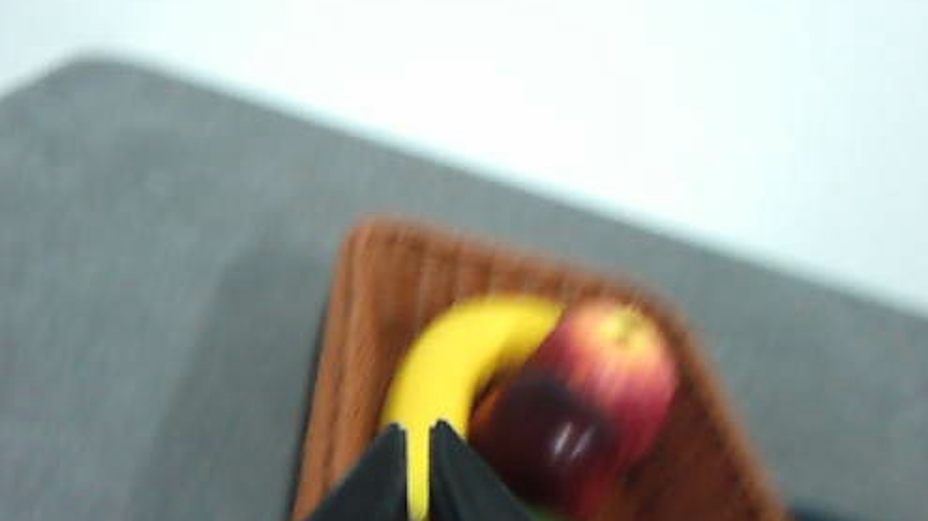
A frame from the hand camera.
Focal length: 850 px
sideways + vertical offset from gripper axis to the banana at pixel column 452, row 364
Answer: right: 1.4cm, down: 11.5cm
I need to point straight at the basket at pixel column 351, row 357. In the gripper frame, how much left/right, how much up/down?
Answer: left: 2.9cm, down: 9.3cm
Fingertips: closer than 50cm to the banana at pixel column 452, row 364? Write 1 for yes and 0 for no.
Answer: 1
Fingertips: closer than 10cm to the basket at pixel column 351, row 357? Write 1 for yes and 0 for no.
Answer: 0
